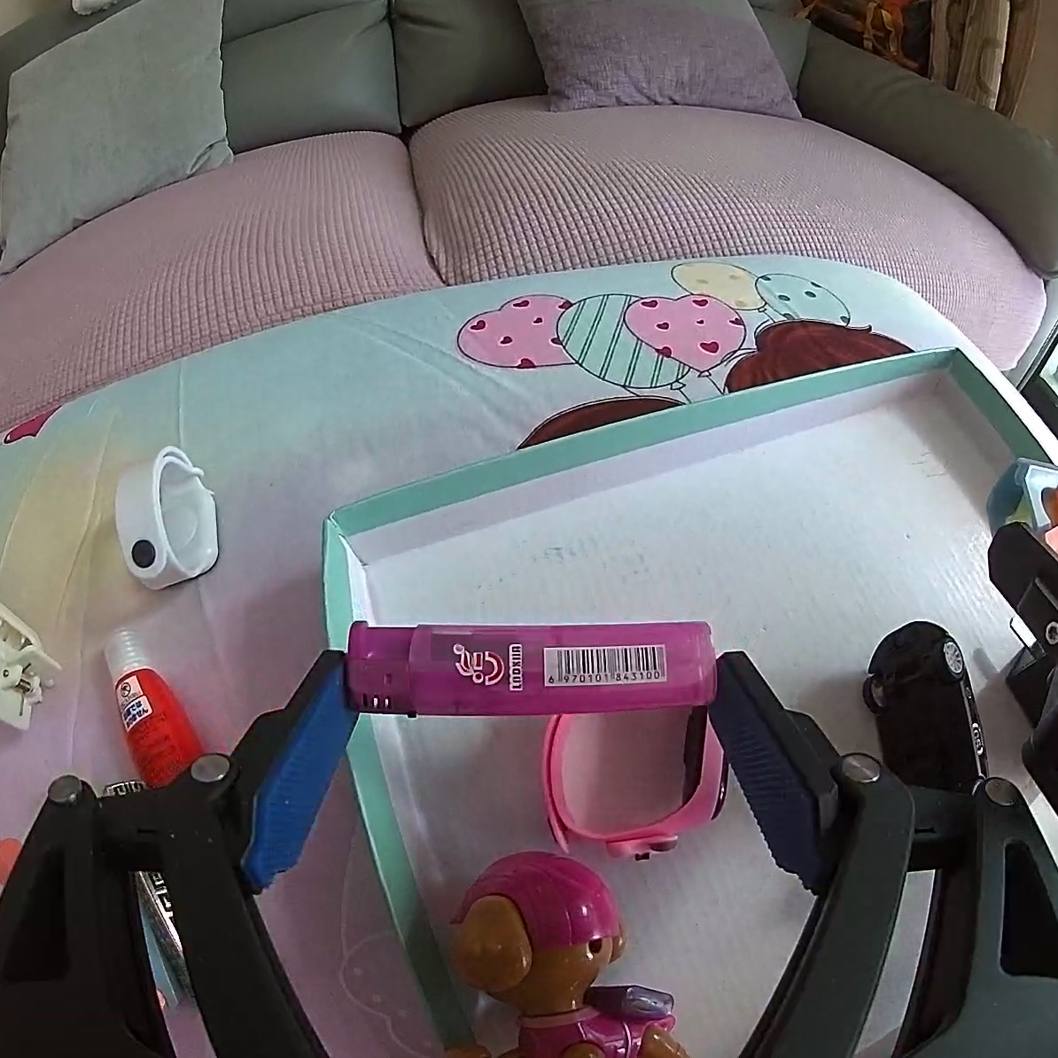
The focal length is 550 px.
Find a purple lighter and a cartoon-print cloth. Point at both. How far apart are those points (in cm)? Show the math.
Purple lighter: pixel (627, 664), depth ≈ 11.0 cm
Cartoon-print cloth: pixel (298, 420), depth ≈ 22.7 cm
Gap across the image ≈ 14.5 cm
Depth gap = 22.7 − 11.0 = 11.7 cm
Straight-line distance = √(gap across the image² + depth gap²) = √(14.5² + 11.7²) = 18.6 cm
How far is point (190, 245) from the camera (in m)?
0.363
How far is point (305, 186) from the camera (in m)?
0.430
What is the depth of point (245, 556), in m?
0.188
